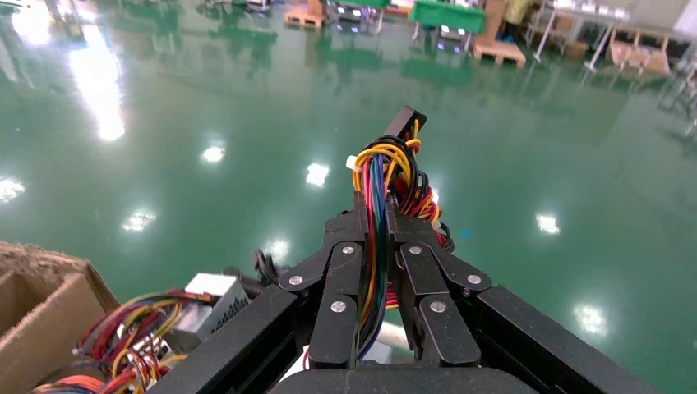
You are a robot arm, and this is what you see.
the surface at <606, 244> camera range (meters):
2.19
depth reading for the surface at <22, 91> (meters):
2.78
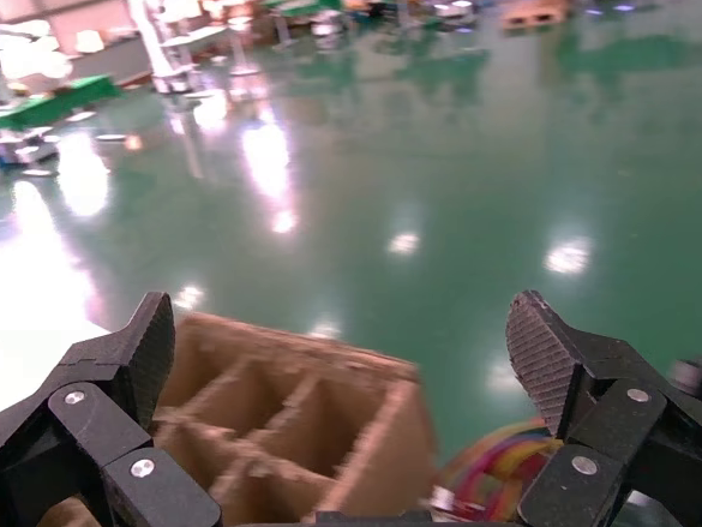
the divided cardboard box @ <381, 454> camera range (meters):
0.34
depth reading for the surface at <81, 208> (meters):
3.67
